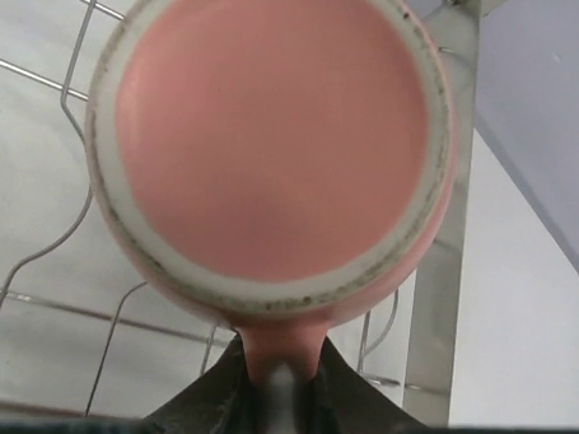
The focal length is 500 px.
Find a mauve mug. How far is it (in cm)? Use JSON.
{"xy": [270, 134], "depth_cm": 7.8}
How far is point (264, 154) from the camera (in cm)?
7.8
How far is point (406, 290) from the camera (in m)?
0.286
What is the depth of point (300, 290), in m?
0.079
